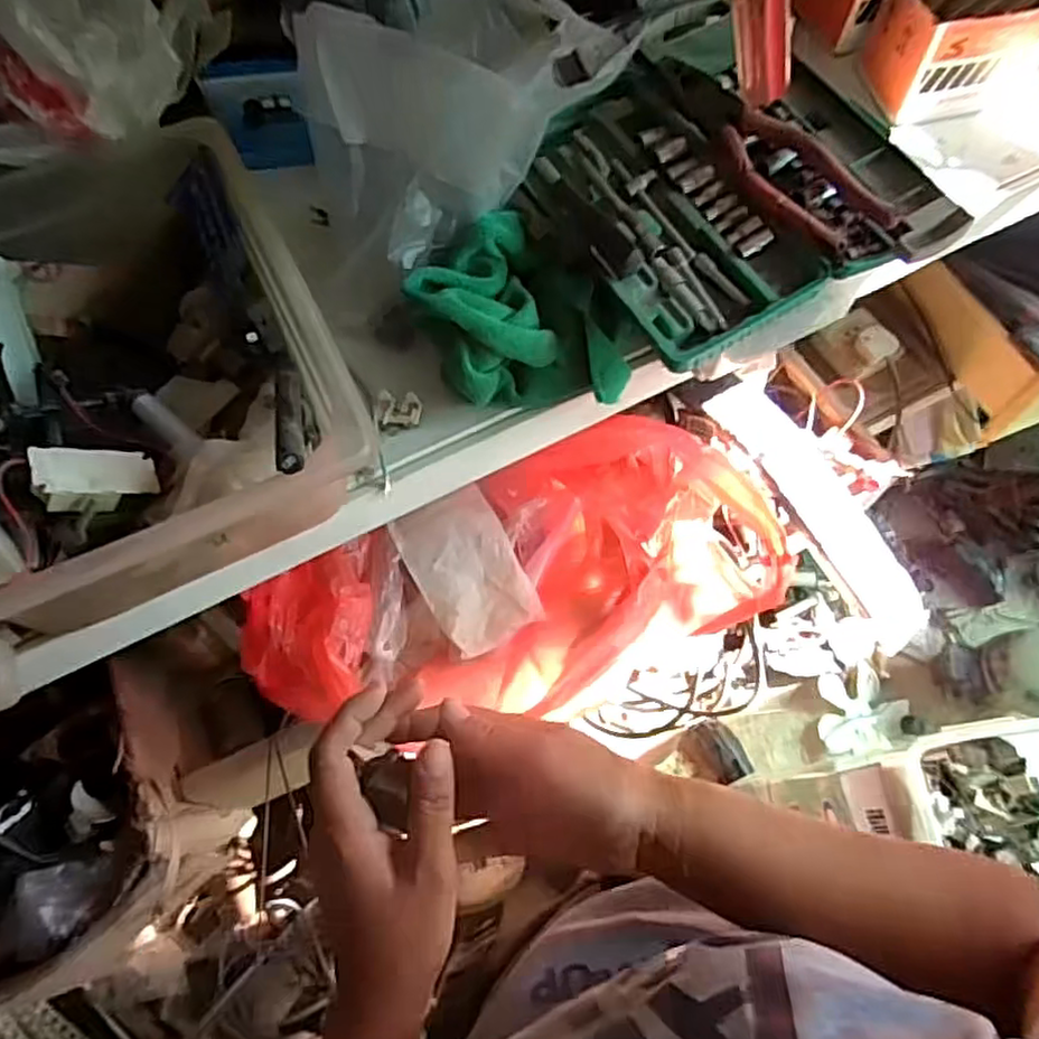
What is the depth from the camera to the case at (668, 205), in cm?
49.3
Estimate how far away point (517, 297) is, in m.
0.470
